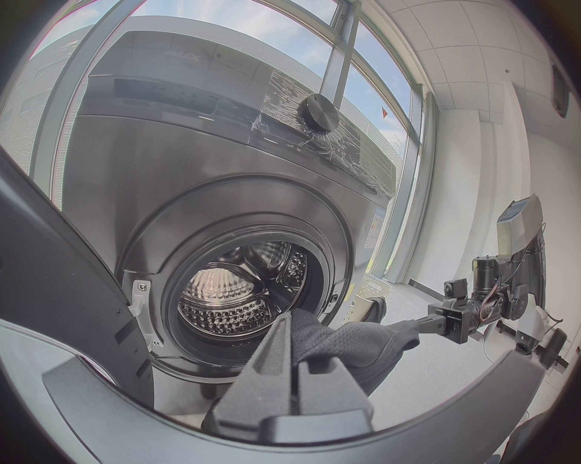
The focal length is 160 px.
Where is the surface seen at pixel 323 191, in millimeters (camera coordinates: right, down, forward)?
(53, -65, 247)

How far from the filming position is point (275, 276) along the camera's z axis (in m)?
0.651

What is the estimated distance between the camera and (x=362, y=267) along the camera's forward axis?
0.402 m

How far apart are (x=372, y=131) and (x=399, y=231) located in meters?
1.308

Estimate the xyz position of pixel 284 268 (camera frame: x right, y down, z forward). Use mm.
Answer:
(-24, 152, 652)

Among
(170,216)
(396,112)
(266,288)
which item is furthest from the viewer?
(396,112)

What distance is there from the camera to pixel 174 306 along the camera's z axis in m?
0.179

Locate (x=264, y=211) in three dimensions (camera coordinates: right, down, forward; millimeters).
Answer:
(-36, -28, 215)

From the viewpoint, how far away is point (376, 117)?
117.3cm

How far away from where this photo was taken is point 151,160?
0.120 meters

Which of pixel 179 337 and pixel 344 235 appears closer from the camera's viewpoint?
pixel 179 337

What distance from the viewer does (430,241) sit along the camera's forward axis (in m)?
1.704

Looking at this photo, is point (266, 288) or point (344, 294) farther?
point (266, 288)

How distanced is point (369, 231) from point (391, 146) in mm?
1688

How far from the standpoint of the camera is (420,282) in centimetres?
179.4

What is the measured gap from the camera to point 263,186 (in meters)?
0.200

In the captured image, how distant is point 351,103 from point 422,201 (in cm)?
156.2

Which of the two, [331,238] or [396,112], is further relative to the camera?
[396,112]

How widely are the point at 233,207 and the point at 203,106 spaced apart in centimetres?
12.4

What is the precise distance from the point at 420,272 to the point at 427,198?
103.1cm

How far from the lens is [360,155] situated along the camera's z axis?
265 millimetres

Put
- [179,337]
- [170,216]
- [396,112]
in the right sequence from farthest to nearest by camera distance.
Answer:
[396,112]
[179,337]
[170,216]

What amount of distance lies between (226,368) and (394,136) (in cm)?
222.4
